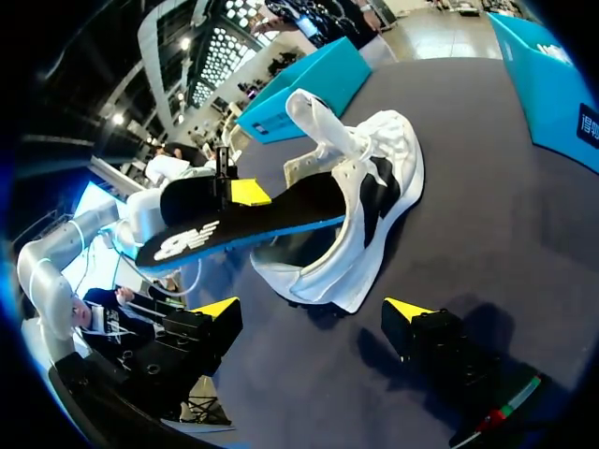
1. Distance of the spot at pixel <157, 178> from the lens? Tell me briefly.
Depth: 1948 mm.
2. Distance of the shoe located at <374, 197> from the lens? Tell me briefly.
Depth: 184 mm.
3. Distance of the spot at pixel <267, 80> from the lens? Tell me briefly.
Depth: 5498 mm.
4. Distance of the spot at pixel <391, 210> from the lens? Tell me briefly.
Depth: 203 mm.
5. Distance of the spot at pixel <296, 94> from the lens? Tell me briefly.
Depth: 161 mm.
